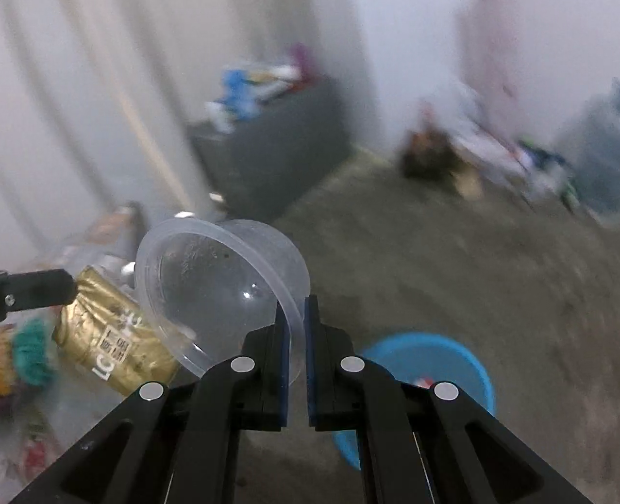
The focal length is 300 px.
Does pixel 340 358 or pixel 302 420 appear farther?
pixel 302 420

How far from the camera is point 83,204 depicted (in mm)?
992

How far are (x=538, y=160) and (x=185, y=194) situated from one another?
1336mm

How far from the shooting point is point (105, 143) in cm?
88.7

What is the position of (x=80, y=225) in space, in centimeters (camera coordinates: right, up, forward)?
(-99.2, 10.2, 102.3)

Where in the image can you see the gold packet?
(113,342)

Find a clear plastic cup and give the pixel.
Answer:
[220, 283]

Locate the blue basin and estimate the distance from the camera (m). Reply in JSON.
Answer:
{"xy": [439, 363], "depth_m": 0.449}

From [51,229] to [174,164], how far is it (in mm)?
668

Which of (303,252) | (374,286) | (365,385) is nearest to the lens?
(365,385)

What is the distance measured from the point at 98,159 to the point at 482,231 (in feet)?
4.464

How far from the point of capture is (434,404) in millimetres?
64

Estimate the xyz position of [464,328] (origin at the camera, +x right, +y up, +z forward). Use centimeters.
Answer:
(36.1, -18.2, 62.2)

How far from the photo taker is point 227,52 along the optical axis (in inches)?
37.96

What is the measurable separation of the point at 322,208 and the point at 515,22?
100.6cm

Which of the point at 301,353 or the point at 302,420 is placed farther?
the point at 302,420

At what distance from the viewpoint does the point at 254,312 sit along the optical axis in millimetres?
163

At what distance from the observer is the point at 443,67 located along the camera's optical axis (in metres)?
0.996

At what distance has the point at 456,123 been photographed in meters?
0.996

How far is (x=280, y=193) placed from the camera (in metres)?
1.057
